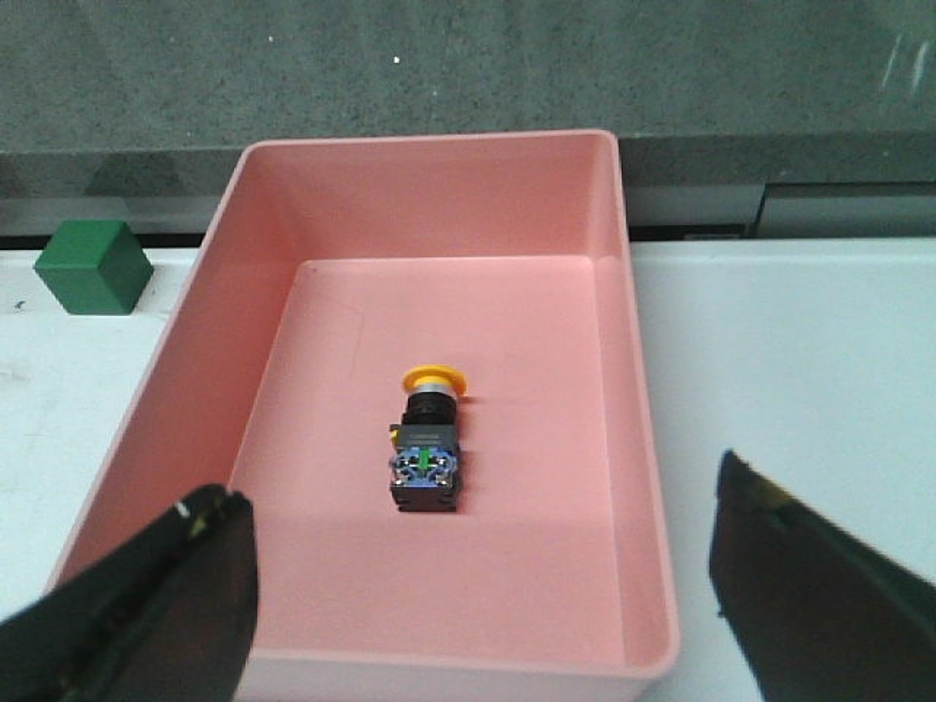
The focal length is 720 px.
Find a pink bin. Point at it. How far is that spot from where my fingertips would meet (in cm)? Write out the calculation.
Where the fingertips would meet: at (481, 531), depth ~ 11.7 cm
Pink bin: at (361, 259), depth ~ 53.5 cm
Forward = object depth - fingertip depth = 53.5 - 11.7 = 41.8 cm
Right of the fingertips ~ -7.8 cm
Down from the fingertips ~ -8.7 cm
Total distance = sqrt(forward**2 + right**2 + down**2) = sqrt(41.8**2 + (-7.8)**2 + (-8.7)**2) = 43.4 cm
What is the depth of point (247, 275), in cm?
45.5
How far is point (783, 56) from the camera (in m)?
0.504
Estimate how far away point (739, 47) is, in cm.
51.8
